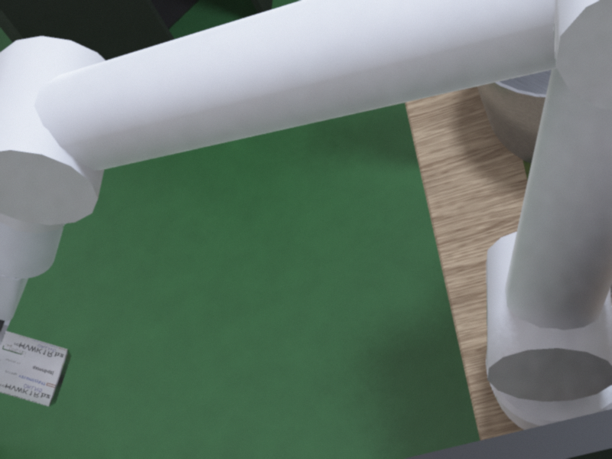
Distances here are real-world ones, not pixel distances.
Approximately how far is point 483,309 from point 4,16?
1615 mm

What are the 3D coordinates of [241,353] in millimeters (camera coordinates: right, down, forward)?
(-119, 227, 2009)

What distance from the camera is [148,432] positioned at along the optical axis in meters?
1.982

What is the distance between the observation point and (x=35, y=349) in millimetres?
966

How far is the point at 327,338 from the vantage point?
196.7cm

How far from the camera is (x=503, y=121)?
3.274ft

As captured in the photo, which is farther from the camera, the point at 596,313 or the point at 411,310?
the point at 411,310

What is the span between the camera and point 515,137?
100.6 centimetres

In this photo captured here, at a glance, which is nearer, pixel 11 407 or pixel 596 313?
pixel 596 313

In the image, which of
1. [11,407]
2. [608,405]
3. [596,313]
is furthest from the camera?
[11,407]

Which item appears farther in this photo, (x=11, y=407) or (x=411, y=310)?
(x=11, y=407)

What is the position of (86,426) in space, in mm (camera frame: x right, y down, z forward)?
(-406, 365, 2031)

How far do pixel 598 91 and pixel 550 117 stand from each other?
3.21 inches

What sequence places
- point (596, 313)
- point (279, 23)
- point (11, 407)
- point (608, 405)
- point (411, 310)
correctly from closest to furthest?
1. point (279, 23)
2. point (596, 313)
3. point (608, 405)
4. point (411, 310)
5. point (11, 407)

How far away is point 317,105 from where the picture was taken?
624mm

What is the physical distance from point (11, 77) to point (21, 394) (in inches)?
12.70

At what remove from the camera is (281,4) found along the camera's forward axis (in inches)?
97.27

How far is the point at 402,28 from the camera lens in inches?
22.45

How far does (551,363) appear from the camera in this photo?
0.784 metres

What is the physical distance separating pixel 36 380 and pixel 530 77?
1.804 feet

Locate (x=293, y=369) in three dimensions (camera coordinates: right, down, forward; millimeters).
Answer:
(-23, 249, 1956)

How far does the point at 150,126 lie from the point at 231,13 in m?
1.868

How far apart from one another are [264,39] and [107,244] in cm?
167.7
